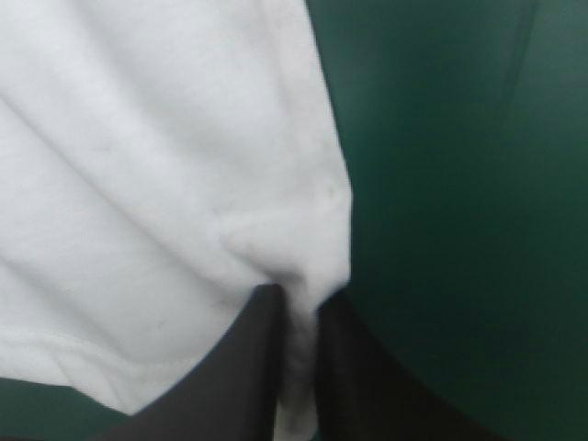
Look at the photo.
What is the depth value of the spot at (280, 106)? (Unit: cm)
around 9.9 centimetres
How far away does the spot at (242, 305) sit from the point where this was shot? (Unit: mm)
around 121 millimetres
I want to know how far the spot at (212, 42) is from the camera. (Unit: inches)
around 3.8 inches
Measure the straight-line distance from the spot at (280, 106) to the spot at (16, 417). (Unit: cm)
around 16.6 centimetres
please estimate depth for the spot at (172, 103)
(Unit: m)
around 0.104 metres
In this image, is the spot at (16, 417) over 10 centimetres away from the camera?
yes
